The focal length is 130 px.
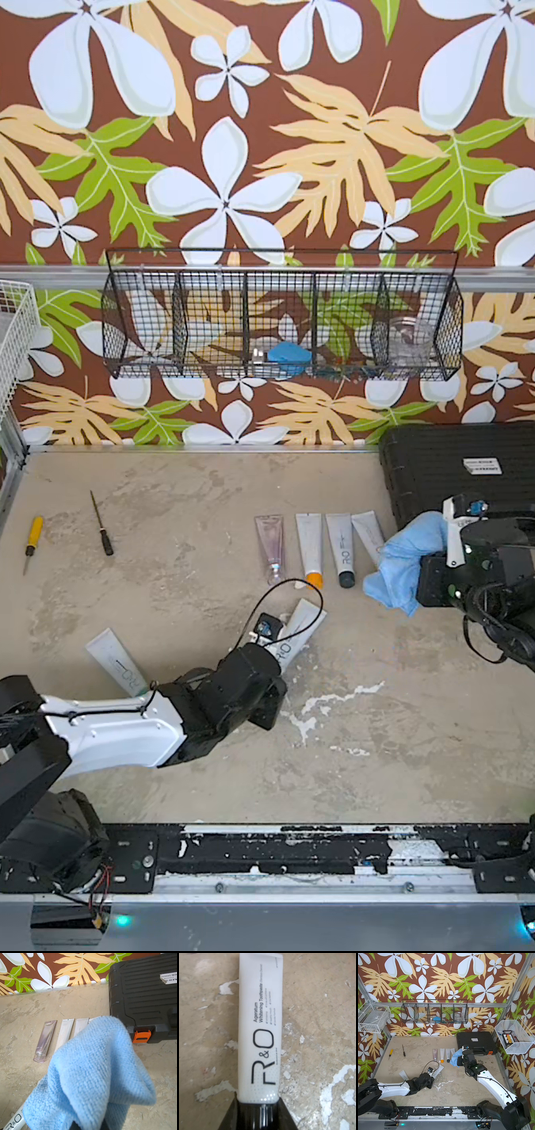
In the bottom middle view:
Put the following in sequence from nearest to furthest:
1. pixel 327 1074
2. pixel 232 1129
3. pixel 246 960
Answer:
pixel 232 1129 < pixel 246 960 < pixel 327 1074

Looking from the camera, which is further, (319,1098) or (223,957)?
(223,957)

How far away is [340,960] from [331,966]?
0.02 meters

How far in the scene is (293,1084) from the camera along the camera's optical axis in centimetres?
13.1

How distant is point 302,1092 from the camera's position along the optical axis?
0.13 m

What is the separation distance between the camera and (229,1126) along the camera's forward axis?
66mm

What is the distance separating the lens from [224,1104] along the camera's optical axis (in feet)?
0.38

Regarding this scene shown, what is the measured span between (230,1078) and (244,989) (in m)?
0.08

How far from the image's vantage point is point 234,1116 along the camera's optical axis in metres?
0.07

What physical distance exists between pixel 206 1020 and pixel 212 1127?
0.09 m

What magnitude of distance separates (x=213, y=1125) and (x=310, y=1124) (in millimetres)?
86

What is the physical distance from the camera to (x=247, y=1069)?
0.08 m

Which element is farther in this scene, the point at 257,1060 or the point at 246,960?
the point at 246,960

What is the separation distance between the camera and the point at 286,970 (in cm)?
16.2

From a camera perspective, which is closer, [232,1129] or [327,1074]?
[232,1129]

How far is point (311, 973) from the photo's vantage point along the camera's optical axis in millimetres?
167

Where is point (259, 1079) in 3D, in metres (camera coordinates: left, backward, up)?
(0.005, -0.079, -0.021)

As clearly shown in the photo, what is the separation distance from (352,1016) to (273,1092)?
140 millimetres

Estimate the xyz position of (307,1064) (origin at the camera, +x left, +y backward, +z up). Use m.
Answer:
(-0.041, -0.138, -0.022)

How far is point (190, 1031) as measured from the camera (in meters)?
0.13

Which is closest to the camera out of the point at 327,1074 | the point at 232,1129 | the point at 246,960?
the point at 232,1129

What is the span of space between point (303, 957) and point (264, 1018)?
5.09 inches

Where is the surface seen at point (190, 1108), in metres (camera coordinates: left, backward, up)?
(0.068, -0.111, -0.055)
